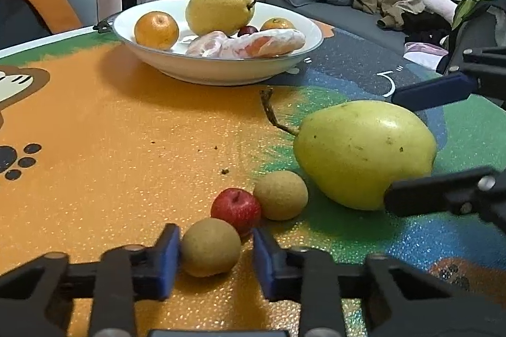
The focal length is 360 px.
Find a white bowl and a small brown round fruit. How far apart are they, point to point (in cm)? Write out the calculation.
White bowl: pixel (174, 63), depth ≈ 27.0 cm
Small brown round fruit: pixel (282, 192), depth ≈ 17.5 cm
Offset across the image ≈ 10.8 cm
Depth offset = 27.0 - 17.5 = 9.5 cm
Total distance = sqrt(offset across the image^2 + depth offset^2) = sqrt(10.8^2 + 9.5^2) = 14.4 cm
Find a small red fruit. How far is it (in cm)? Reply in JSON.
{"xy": [234, 205], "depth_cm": 16.8}
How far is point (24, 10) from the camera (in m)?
0.572
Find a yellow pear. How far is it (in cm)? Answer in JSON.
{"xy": [220, 6], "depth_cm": 33.7}
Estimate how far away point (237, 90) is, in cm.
30.4
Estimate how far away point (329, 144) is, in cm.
17.3
